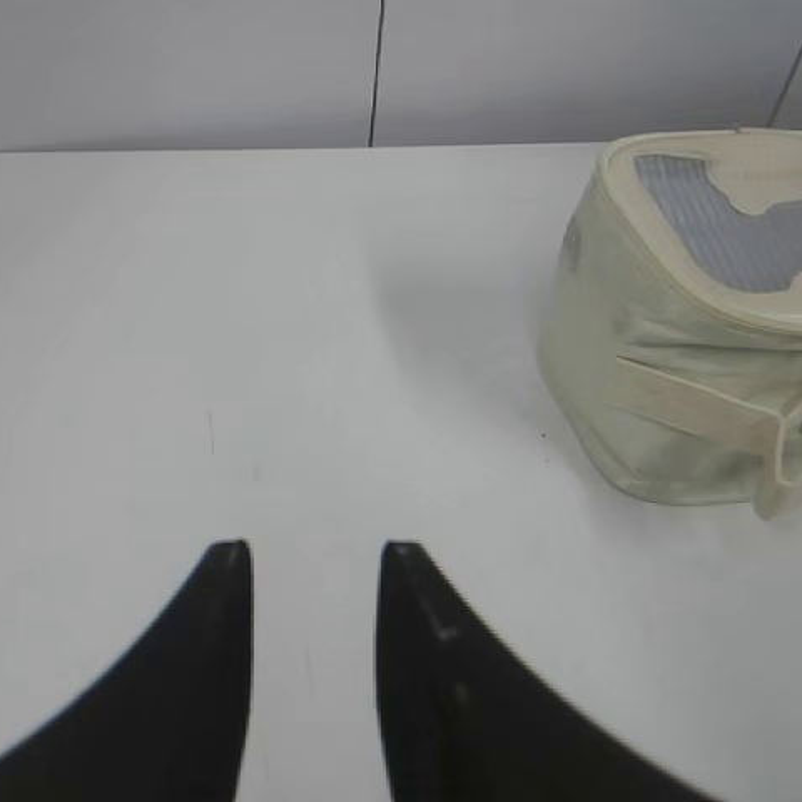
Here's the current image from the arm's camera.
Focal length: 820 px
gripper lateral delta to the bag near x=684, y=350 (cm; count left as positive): -17
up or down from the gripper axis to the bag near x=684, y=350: down
